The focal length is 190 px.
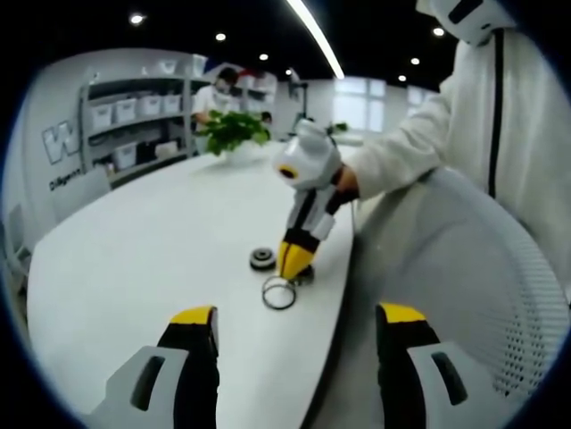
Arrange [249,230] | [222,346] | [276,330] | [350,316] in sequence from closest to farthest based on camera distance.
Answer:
[222,346]
[276,330]
[350,316]
[249,230]

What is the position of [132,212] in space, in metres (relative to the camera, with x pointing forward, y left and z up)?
(0.455, 0.518, 0.023)

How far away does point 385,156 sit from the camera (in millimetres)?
253

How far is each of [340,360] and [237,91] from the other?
13.129ft

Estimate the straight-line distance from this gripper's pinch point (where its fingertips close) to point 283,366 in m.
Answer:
0.102

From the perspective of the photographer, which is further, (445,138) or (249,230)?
(249,230)

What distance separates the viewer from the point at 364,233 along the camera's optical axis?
0.353 metres

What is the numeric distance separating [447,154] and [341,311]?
298mm

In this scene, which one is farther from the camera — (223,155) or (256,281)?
(223,155)

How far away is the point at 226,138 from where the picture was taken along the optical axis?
31.80 inches

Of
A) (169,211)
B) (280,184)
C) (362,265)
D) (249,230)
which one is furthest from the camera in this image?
(280,184)

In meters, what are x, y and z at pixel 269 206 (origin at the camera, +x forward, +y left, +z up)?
(0.489, 0.058, 0.034)

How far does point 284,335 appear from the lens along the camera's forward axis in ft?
0.618

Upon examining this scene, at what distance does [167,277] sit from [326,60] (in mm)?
5574

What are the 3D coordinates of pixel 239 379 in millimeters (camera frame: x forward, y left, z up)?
(136, 53, -161)

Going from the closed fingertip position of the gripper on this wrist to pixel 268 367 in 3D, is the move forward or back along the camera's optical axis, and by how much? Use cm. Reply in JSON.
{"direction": "forward", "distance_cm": 3.6}

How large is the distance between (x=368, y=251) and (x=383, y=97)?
534.5cm

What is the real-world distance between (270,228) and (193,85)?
2874 millimetres

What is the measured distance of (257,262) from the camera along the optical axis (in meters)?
0.274

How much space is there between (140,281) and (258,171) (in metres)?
0.664

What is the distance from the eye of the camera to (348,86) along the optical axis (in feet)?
13.310

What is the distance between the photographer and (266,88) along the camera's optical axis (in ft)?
12.098

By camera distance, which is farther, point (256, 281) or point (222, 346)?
point (256, 281)

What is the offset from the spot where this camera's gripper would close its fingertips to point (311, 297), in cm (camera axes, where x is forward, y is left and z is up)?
(12.5, -2.3, -4.6)

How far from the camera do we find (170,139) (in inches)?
93.83

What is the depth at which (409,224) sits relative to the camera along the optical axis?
0.232 metres

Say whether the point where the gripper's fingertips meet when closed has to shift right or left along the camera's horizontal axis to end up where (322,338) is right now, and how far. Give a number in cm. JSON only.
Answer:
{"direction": "right", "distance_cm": 3.1}
